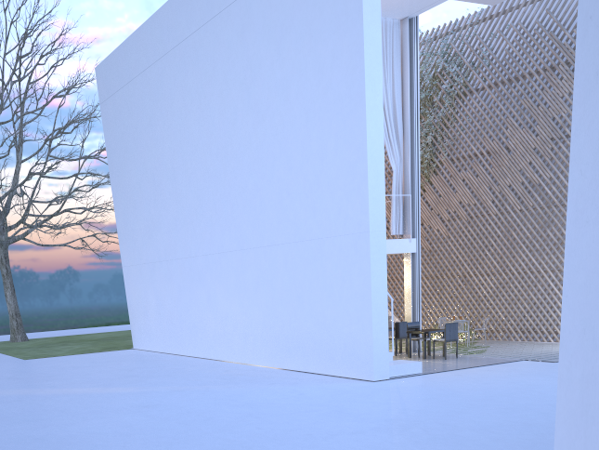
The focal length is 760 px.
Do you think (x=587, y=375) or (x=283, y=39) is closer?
(x=587, y=375)

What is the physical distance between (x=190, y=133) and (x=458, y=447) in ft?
25.0

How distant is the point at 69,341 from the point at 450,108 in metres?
9.90

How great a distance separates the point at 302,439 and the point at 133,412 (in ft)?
7.41

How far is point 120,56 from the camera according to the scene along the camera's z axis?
13.5 metres

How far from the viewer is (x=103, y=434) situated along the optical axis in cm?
575

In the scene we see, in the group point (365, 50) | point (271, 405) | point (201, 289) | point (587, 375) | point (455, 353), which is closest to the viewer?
point (587, 375)

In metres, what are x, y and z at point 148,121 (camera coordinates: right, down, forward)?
(-2.17, -1.34, 12.73)

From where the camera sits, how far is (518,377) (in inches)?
293

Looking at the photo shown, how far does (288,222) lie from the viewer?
9226 millimetres

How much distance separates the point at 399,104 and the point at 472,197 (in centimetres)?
212

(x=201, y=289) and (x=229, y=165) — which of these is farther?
(x=201, y=289)

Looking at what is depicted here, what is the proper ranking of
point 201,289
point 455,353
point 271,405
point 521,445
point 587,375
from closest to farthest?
point 587,375 < point 521,445 < point 271,405 < point 455,353 < point 201,289

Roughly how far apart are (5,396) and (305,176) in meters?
3.98

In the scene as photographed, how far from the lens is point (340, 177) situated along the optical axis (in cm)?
831

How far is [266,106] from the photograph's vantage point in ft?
31.4

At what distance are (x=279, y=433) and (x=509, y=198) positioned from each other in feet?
23.1

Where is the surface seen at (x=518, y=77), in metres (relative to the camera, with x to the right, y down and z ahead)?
(2.82, -1.72, 11.51)

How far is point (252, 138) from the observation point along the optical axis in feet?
32.5

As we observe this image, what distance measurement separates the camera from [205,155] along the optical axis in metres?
11.0

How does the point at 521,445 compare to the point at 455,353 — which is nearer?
the point at 521,445

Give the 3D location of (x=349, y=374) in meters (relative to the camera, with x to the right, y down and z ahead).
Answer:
(0.52, 1.43, 8.18)

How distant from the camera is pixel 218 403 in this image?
7020 millimetres
